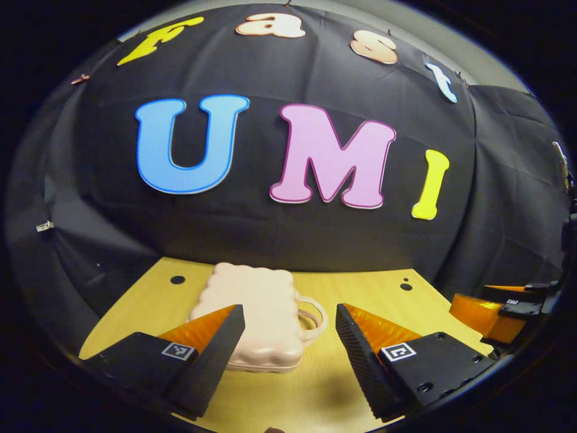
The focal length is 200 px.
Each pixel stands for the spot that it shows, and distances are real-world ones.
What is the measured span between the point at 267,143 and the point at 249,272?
35.8 centimetres

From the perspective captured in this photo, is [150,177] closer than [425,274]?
Yes

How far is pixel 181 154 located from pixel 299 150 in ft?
1.025

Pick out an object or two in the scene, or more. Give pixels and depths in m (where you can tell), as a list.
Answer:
- wooden table [328, 385]
- small pale pink suitcase [259, 313]
- black cloth wall [268, 234]: 0.589 m

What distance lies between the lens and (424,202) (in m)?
0.604

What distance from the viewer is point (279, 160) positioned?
1.600 feet

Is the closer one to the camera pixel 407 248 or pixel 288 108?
pixel 288 108

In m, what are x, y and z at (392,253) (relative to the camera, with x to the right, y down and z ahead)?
(0.414, 0.167, 0.691)

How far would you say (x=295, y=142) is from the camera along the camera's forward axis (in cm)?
47.0

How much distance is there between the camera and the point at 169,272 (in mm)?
579

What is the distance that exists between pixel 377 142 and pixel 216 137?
0.443 m

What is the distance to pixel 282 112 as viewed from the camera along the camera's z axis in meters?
0.431

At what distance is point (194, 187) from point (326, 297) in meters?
0.562

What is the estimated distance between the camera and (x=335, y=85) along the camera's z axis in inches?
16.37

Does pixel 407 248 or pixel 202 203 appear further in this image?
pixel 407 248

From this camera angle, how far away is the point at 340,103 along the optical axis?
1.454 ft

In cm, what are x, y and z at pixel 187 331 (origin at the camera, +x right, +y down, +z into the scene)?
(-6.3, 7.9, 8.7)

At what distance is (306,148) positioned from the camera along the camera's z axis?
0.480m
